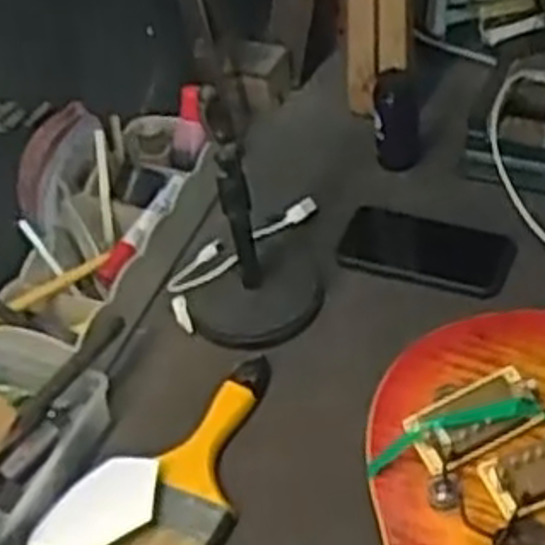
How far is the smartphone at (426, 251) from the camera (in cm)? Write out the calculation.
Edges: (343, 232), (509, 271)
True size parallel to the image plane ≈ 15.1 cm
Size in pixels = √((509 - 343)² + (271 - 232)²) = 171 px
Focal length ≈ 1120 px
Distance = focal length · true size / size in pixels = 1120 · 15.1 / 171 = 98.9 cm
